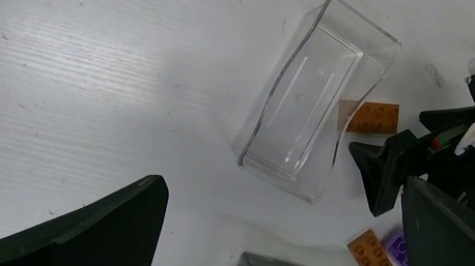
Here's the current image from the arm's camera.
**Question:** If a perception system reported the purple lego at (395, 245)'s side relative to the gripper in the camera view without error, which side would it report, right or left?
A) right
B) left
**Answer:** A

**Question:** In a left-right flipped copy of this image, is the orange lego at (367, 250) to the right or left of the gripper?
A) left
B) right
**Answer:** A

